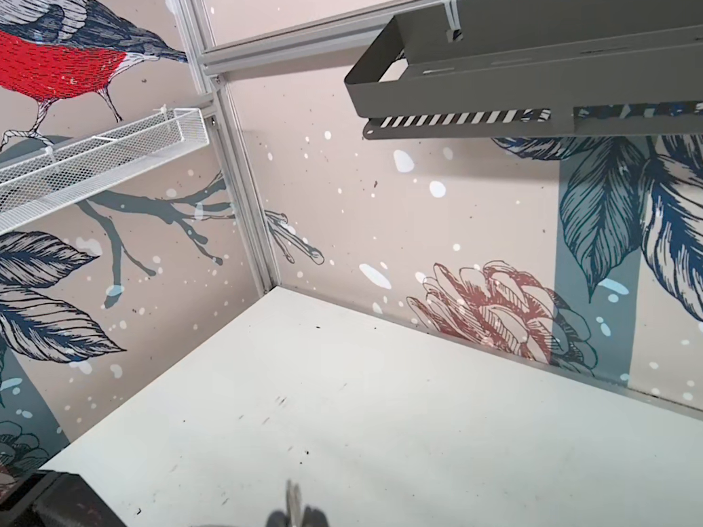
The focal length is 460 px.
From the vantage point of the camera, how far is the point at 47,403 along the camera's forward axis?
666mm

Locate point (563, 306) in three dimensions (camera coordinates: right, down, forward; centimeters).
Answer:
(26.1, 5.2, 61.2)

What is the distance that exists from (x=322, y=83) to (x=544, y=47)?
1.052 ft

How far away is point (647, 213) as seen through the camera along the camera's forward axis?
0.515 metres

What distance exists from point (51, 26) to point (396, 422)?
2.263 feet

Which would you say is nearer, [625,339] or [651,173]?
[651,173]

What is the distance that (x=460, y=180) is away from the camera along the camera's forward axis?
24.55 inches

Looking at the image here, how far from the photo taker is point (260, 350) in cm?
74.5

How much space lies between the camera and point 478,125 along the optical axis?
0.422 metres

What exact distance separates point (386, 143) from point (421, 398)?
0.331 metres

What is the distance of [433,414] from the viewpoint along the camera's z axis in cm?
58.2

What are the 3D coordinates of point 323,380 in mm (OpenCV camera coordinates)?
(-45, 160, 663)

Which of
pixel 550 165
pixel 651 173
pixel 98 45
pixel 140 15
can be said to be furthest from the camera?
pixel 140 15

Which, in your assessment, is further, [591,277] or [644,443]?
[591,277]

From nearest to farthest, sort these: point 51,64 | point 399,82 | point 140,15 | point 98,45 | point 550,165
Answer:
1. point 399,82
2. point 550,165
3. point 51,64
4. point 98,45
5. point 140,15

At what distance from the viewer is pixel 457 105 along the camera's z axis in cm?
40.2

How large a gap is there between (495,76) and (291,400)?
1.512 feet

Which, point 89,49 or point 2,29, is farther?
point 89,49

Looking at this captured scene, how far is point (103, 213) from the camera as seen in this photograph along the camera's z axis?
27.36 inches

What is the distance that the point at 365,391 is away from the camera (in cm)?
63.3

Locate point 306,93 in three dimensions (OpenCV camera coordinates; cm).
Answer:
(-7.3, -24.4, 70.4)

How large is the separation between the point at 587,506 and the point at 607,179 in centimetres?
30.9

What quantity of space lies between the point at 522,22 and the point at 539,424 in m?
0.396
